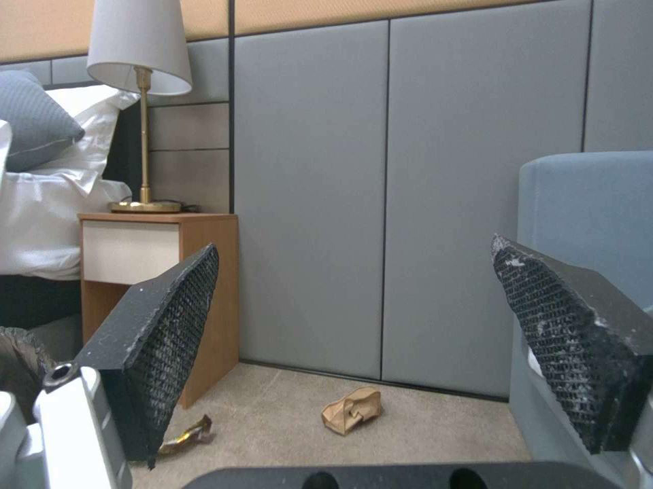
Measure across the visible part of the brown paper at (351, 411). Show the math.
True size ≈ 17.2 cm
Opposite edges: (325, 425), (380, 397)
Size in the image = √((380 − 325)² + (425 − 397)²) = 62 px
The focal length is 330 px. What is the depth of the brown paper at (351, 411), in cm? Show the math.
Depth = focal length × true size ÷ size in the image = 330 × 17.2 ÷ 62 = 91.5 cm
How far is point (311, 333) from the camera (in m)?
1.124
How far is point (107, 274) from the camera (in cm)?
93.1
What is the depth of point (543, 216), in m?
0.699
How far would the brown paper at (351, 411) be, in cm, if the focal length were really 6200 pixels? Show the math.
Depth = focal length × true size ÷ size in the image = 6200 × 17.2 ÷ 62 = 1720.0 cm
